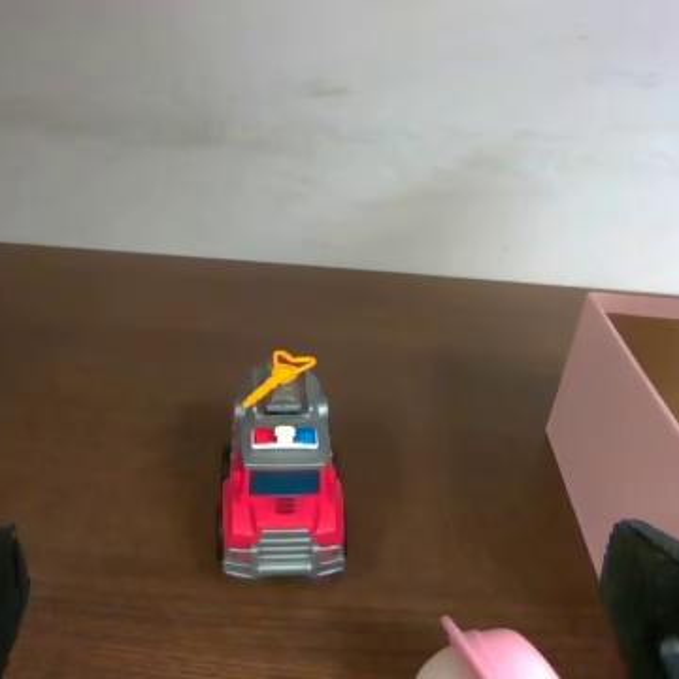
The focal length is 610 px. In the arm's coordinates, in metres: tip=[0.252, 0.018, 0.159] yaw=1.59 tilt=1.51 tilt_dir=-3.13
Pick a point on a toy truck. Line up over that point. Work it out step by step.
Toy truck: pixel (281, 483)
Going straight down, the gripper lands: below the picture
Gap right in the picture ≈ -0.009 m
Gap up in the picture ≈ 0.144 m
Picture right, in the arm's axes = (cos(yaw), sin(yaw)) = (cos(1.59), sin(1.59)) = (-0.019, 1.000)
Picture up, in the arm's axes = (-sin(yaw), cos(yaw)) = (-1.000, -0.019)
Move = gap right · picture right + gap up · picture up = -0.009 · (-0.019, 1.000) + 0.144 · (-1.000, -0.019) = (-0.144, -0.012) m
New position = tip + move = (0.252, 0.018) + (-0.144, -0.012) = (0.108, 0.006) m
Distance to move = √((-0.144)² + (-0.012)²) = 0.144 m
Lined up to begin with (within 0.02 m)? 0.144 ≥ 0.02, so no
